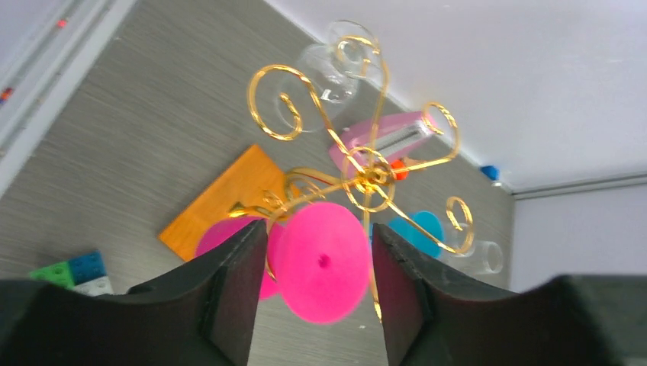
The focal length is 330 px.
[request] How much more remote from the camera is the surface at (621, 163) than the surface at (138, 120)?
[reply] 0.343 m
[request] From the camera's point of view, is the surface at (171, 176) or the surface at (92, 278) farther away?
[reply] The surface at (171, 176)
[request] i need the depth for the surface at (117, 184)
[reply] 0.450 m
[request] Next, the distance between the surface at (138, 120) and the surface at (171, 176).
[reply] 0.093 m
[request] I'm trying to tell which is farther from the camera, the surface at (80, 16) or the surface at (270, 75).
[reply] The surface at (270, 75)
